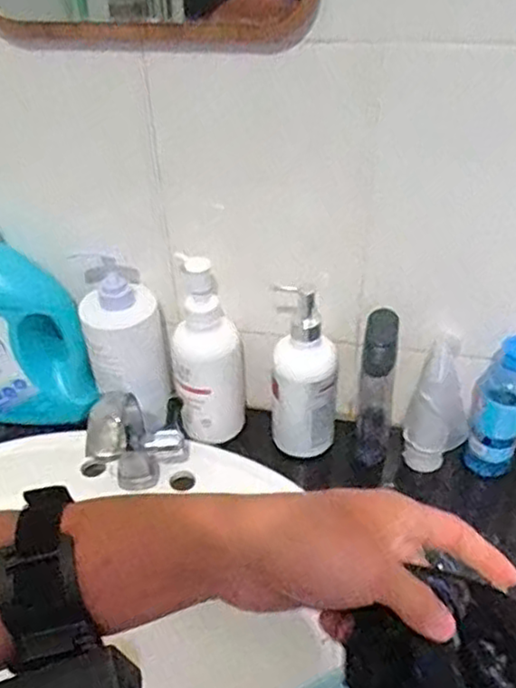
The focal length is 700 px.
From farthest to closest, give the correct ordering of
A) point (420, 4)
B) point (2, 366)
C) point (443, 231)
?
point (2, 366) > point (443, 231) > point (420, 4)

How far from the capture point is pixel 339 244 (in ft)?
2.35

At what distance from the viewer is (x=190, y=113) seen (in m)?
0.64

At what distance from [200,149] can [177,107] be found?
4.2 cm

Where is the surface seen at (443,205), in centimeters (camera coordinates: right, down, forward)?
(16.8, -12.4, 66.3)

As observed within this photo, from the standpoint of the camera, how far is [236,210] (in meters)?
0.70

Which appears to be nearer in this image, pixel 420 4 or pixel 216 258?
pixel 420 4

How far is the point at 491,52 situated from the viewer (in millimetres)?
571

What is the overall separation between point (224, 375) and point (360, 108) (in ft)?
0.98

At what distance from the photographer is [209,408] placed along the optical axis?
775 mm

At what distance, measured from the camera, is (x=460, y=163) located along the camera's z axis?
2.089 feet

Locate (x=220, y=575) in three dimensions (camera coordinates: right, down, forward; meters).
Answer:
(-0.017, 0.105, 0.311)

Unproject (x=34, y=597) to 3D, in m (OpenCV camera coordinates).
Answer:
(-0.098, 0.111, 0.297)

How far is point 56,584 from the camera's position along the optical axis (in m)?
0.30

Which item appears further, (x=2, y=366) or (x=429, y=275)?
(x=2, y=366)

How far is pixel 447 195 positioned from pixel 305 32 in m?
0.19

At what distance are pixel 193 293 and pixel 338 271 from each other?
154 millimetres

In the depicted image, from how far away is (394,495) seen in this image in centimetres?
34.1

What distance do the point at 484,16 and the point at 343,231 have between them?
21.6 cm

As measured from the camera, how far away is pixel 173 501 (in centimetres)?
31.3

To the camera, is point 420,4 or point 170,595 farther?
point 420,4

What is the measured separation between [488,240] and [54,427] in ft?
1.71

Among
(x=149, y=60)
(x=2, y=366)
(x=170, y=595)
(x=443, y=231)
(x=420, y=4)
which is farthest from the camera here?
(x=2, y=366)
